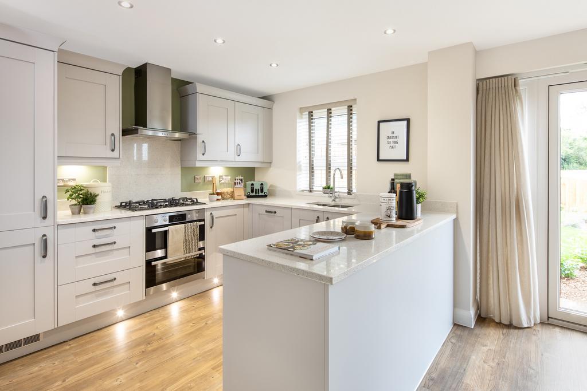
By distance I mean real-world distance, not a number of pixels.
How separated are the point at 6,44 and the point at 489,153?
3.78 meters

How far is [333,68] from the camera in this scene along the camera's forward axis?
3387 mm

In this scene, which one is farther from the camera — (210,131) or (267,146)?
(267,146)

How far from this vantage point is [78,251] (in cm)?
257

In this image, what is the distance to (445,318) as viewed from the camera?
256 centimetres

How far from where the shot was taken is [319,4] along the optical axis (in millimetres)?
2094

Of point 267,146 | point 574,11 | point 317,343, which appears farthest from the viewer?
point 267,146

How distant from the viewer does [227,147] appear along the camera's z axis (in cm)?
399

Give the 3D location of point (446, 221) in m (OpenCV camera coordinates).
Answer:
(1.19, 0.20, 2.47)

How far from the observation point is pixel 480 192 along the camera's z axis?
2877 millimetres

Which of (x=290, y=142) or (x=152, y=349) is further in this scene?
(x=290, y=142)

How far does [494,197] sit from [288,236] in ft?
6.69

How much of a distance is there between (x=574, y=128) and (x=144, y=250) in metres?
3.87

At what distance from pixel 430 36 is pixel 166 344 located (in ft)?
10.6

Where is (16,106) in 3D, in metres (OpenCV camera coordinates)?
(-1.93, -0.62, 2.22)

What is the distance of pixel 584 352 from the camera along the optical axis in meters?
2.34

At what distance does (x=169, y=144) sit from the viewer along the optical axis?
3770mm

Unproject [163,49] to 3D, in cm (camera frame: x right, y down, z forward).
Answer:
(-117, -131, 286)

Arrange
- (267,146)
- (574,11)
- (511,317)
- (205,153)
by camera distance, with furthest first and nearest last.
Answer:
(267,146), (205,153), (511,317), (574,11)

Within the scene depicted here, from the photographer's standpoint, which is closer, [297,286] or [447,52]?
[297,286]

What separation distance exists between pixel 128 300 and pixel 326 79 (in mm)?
3140

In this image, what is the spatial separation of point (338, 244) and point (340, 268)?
452 mm

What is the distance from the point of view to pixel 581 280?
267 cm
